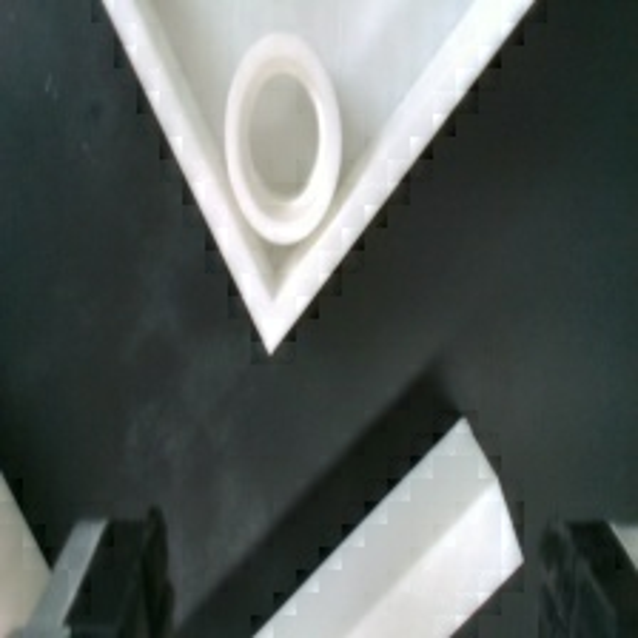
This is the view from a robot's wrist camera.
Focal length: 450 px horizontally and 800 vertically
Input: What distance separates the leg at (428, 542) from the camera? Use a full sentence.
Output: The depth of the leg at (428, 542) is 151 millimetres.
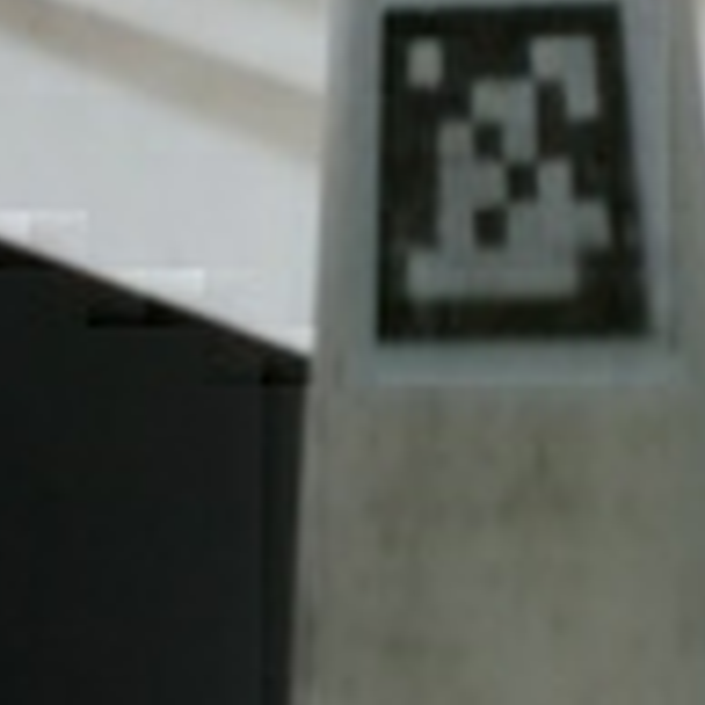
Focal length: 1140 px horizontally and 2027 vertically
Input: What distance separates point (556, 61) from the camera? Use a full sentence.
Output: The depth of point (556, 61) is 92 millimetres.
